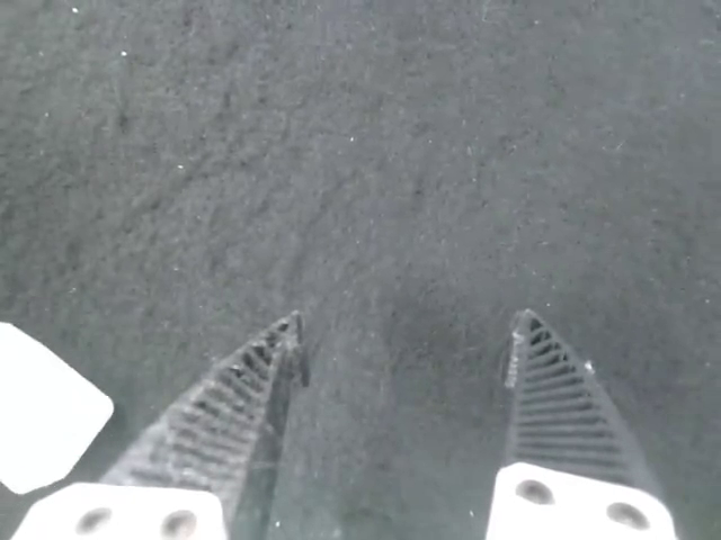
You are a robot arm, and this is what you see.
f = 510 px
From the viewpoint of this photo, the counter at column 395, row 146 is seven inches away.
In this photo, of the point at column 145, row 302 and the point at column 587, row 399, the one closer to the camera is the point at column 587, row 399.
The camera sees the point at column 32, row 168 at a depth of seven inches.
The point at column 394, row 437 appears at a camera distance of seven inches.
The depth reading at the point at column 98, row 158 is seven inches.
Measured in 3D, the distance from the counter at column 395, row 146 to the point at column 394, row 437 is four inches.
